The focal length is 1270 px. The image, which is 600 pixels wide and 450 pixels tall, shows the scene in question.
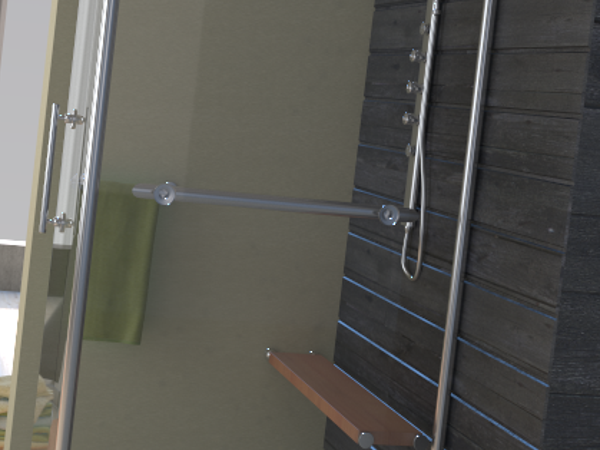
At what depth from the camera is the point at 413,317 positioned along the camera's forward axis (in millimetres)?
2787

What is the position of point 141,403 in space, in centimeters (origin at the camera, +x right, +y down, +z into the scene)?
(-33, 37, 265)

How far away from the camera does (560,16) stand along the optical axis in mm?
2480

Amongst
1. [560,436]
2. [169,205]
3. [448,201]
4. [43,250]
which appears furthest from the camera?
[43,250]

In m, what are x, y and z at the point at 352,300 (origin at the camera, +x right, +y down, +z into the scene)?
(0.11, 0.16, 2.75)

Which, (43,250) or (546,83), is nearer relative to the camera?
(546,83)

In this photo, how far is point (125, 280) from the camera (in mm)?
2606

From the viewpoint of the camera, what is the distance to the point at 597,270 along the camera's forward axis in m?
2.43

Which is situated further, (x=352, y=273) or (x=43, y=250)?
(x=43, y=250)

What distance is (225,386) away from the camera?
269 centimetres

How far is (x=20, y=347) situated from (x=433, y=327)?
1207 millimetres

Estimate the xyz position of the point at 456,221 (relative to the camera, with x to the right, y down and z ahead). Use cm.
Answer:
(34, -1, 279)

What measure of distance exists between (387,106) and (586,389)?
713 mm

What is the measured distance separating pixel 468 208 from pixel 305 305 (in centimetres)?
42

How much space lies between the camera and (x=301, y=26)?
2.64 meters

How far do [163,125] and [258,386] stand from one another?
23.2 inches

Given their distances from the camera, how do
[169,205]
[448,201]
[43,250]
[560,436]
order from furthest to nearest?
[43,250] → [448,201] → [169,205] → [560,436]

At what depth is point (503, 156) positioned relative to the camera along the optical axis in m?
2.68

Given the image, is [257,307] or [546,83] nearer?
[546,83]

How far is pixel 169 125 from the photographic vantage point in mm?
2589

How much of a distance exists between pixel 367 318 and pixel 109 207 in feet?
2.00

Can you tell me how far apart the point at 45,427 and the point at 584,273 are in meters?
1.25

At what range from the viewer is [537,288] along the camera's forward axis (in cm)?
249
